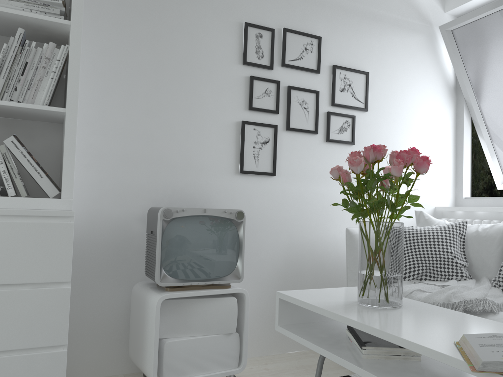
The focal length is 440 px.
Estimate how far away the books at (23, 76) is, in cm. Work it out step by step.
Opposite edges: (35, 43), (14, 101)
Actual size: about 26.7 cm
Size in pixels = sqrt((35 - 14)^2 + (101 - 43)^2) = 62 px
Distance from the camera = focal length * actual size / size in pixels = 440 * 26.7 / 62 = 189.5 cm
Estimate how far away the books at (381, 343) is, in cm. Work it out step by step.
Opposite edges: (346, 329), (408, 353)
Actual size: about 23.6 cm
Size in pixels = sqrt((408 - 346)^2 + (353 - 329)^2) = 66 px
Distance from the camera = focal length * actual size / size in pixels = 440 * 23.6 / 66 = 157.3 cm
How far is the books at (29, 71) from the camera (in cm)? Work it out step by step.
Opposite edges: (39, 47), (19, 102)
Actual size: about 25.7 cm
Size in pixels = sqrt((39 - 19)^2 + (102 - 47)^2) = 59 px
Distance from the camera = focal length * actual size / size in pixels = 440 * 25.7 / 59 = 191.7 cm
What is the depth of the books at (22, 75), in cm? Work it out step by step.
Opposite edges: (35, 42), (12, 101)
Actual size: about 27.4 cm
Size in pixels = sqrt((35 - 12)^2 + (101 - 42)^2) = 63 px
Distance from the camera = focal length * actual size / size in pixels = 440 * 27.4 / 63 = 191.4 cm
